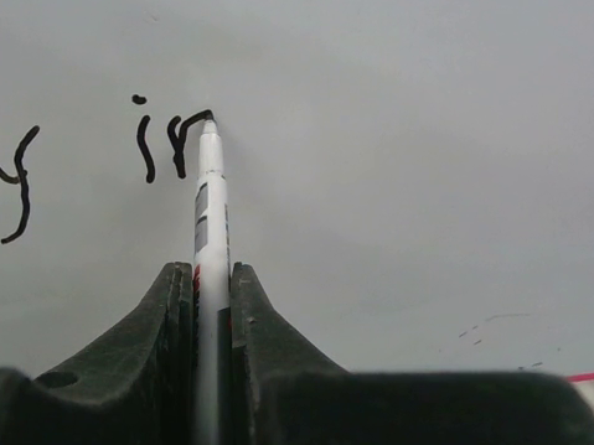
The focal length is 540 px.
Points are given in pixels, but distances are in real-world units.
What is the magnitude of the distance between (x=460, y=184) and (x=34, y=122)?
17.0 cm

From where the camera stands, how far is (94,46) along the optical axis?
0.539ft

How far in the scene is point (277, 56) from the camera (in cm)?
18.0

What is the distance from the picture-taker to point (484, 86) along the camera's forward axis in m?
0.205

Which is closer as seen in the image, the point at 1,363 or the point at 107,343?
the point at 107,343

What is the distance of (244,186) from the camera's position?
0.696 feet

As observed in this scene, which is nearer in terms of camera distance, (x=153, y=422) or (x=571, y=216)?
(x=153, y=422)

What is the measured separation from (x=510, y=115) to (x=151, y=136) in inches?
5.40

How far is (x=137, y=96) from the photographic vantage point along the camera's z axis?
0.178 m

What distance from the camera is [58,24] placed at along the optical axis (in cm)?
15.7

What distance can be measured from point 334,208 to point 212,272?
0.101 meters

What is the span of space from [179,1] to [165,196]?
0.076 meters

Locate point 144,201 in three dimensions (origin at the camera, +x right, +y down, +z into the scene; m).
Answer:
(-0.060, -0.008, 0.206)

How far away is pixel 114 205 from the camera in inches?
8.06

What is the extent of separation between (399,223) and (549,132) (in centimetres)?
6.9

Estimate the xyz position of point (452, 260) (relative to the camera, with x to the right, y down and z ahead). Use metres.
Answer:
(0.072, 0.018, 0.265)

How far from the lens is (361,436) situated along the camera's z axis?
32mm

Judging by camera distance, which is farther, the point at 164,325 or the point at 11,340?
the point at 11,340

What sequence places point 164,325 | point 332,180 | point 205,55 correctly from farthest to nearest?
point 332,180 > point 205,55 > point 164,325

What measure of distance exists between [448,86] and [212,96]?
0.086 metres

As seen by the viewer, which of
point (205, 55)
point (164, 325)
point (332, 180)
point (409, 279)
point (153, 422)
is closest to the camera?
point (153, 422)

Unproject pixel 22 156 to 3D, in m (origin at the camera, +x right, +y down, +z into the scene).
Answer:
(-0.099, -0.024, 0.183)

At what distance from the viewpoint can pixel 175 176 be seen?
0.663 feet
